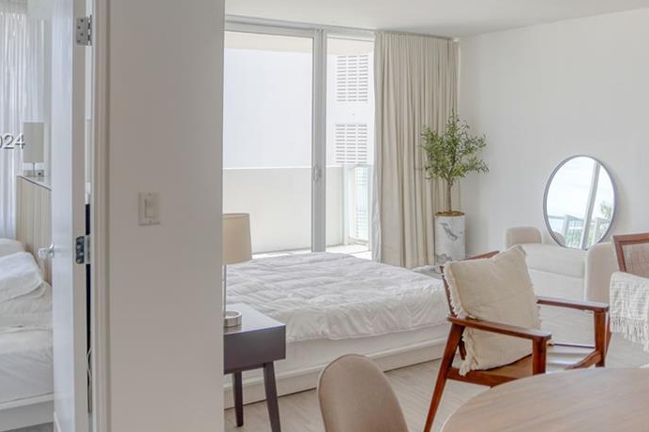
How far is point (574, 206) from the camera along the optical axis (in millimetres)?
6571

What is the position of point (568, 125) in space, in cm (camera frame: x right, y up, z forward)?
(236, 87, 657)

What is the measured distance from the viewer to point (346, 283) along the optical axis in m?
4.82

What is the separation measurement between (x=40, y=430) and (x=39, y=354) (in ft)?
1.30

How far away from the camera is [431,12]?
6268 mm

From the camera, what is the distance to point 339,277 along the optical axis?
16.3 feet

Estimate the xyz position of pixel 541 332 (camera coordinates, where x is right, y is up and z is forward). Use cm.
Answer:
(94, -50, 300)

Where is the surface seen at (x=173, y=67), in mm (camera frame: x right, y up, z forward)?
(-528, 550, 2736)

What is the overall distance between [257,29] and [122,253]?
4.76 meters

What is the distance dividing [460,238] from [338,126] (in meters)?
1.79

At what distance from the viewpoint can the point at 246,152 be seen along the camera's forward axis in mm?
7563

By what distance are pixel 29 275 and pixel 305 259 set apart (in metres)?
1.98

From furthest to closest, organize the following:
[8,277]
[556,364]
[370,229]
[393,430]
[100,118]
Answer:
[370,229] > [8,277] > [556,364] > [100,118] > [393,430]

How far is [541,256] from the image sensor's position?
621 centimetres

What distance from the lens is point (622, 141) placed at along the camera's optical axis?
6018mm

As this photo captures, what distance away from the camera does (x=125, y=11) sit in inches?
104

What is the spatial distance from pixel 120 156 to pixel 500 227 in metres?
5.49

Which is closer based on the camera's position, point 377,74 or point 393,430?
point 393,430

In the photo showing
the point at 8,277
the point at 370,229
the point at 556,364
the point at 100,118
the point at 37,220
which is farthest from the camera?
the point at 370,229

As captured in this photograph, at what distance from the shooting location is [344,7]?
20.3ft

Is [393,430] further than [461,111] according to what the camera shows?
No

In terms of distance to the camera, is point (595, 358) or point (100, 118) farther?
point (595, 358)

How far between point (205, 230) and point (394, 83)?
5.05 metres
